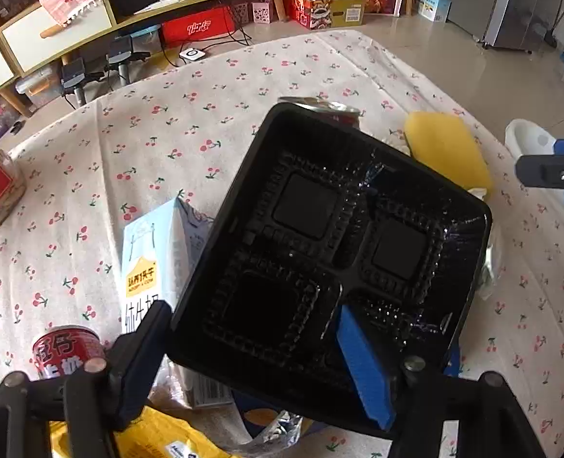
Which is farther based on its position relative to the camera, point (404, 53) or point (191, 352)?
point (404, 53)

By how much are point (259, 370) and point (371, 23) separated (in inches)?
57.16

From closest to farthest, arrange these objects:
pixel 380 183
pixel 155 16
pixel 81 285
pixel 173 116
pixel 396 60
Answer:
pixel 380 183 < pixel 81 285 < pixel 173 116 < pixel 396 60 < pixel 155 16

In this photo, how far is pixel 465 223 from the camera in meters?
0.122

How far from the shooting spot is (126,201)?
0.220 meters

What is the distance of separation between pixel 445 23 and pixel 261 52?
1655 millimetres

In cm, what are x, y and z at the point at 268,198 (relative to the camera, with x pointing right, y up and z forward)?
(-0.6, 1.3, 12.8)

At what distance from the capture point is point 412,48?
98.2 centimetres

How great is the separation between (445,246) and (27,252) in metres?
0.310

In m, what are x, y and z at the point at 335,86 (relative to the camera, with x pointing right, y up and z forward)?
(0.061, 0.153, 0.293)

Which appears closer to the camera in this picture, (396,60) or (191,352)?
(191,352)

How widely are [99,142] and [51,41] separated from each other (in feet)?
2.815

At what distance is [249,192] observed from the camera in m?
0.118

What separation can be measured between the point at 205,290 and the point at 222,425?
0.099 m

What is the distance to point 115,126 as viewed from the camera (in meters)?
0.263

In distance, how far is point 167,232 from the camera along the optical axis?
0.156m

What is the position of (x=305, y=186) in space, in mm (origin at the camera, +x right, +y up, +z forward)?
(10, 18, 130)

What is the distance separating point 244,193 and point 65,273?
0.580ft

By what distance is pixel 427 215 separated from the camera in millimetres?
132

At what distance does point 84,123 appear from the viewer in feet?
0.869

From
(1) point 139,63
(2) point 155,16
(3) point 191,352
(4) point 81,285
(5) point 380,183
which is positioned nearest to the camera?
(3) point 191,352

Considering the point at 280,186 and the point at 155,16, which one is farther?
the point at 155,16

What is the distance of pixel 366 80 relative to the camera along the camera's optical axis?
0.984ft
